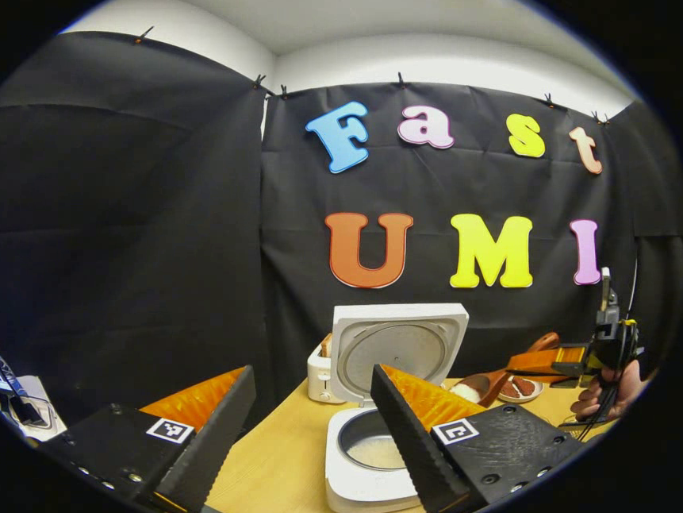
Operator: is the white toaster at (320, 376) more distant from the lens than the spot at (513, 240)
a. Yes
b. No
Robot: b. No
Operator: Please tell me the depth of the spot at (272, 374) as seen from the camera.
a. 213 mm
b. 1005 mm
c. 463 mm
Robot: b. 1005 mm
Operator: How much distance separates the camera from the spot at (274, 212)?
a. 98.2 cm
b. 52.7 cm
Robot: a. 98.2 cm
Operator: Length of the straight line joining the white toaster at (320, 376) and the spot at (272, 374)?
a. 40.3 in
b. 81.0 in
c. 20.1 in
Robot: c. 20.1 in
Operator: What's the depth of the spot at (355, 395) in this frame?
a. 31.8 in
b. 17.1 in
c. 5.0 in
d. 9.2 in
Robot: b. 17.1 in
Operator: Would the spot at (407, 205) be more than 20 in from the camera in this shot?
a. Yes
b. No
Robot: a. Yes
